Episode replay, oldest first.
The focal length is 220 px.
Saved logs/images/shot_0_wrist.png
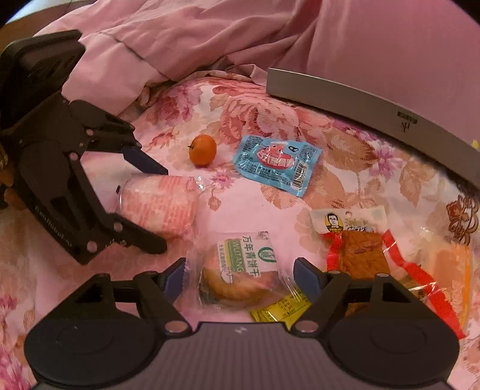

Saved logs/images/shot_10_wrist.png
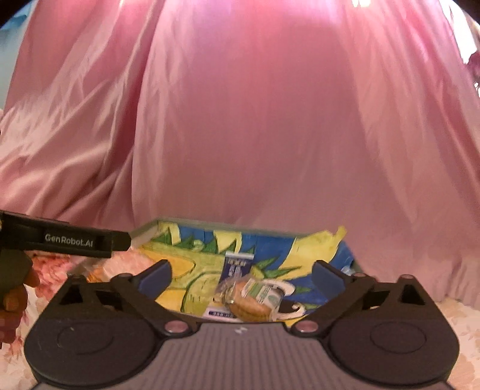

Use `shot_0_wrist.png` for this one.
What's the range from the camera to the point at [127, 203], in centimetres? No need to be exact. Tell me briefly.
17 centimeters from the camera.
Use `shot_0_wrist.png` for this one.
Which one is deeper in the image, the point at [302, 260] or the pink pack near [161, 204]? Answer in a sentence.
The pink pack near [161, 204] is farther.
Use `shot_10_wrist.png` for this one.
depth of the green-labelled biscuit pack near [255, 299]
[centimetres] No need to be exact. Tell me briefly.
About 20 centimeters from the camera.
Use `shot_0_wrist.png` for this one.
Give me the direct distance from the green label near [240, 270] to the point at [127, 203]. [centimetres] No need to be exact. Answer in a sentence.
They're about 11 centimeters apart.
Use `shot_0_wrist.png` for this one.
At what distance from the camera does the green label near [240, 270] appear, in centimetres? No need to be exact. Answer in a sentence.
The depth is 13 centimeters.
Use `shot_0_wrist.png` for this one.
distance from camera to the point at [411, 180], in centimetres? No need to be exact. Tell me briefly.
18 centimeters, roughly.
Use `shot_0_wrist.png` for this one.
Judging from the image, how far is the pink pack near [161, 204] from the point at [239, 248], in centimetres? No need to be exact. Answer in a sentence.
I get 8 centimeters.
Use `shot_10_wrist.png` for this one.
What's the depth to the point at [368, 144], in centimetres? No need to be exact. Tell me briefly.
Roughly 40 centimeters.
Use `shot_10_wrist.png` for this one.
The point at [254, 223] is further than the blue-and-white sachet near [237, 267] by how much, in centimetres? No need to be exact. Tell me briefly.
13 centimeters behind.
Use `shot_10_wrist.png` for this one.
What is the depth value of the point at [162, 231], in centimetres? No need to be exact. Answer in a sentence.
The camera is 42 centimeters from the point at [162, 231].
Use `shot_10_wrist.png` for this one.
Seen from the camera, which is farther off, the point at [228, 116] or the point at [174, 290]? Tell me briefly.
The point at [228, 116].
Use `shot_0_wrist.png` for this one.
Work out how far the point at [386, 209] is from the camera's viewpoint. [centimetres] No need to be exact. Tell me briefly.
19 centimeters from the camera.
